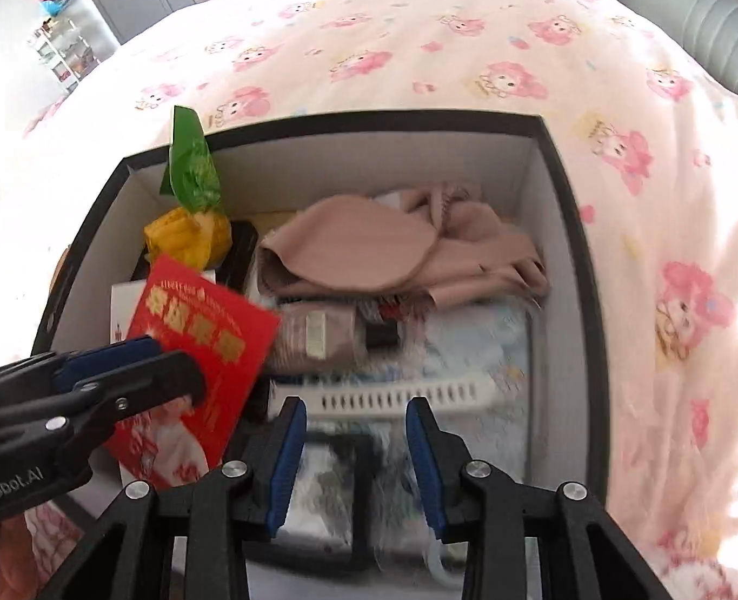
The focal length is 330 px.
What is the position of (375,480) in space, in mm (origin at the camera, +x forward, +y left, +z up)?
(142, -4, -85)

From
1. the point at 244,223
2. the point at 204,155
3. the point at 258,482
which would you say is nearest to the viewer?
the point at 258,482

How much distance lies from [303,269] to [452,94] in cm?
26.3

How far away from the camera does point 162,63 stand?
1.411ft

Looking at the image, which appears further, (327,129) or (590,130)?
(590,130)

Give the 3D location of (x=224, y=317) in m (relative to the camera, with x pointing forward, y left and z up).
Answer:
(0.151, 0.070, -0.008)

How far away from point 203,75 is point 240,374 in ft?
1.712

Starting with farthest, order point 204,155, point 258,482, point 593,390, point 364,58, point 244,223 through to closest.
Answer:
point 364,58
point 244,223
point 204,155
point 593,390
point 258,482

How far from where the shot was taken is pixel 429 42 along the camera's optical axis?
1.131 feet

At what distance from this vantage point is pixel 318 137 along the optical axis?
0.182m

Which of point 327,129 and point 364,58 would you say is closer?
point 327,129

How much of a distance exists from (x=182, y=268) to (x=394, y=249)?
0.114 meters

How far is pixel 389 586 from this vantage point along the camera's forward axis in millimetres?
112

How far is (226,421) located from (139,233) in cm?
19.1

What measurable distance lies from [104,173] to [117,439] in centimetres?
39.1

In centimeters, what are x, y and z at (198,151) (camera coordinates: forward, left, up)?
(16.7, 10.1, 9.1)

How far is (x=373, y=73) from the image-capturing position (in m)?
0.328

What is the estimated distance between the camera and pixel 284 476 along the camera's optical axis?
0.080 meters

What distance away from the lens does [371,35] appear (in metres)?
0.380

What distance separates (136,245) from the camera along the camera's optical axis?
0.230m

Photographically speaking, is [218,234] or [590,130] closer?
[218,234]

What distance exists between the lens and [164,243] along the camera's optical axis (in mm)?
167

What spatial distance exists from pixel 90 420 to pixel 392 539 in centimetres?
13.6
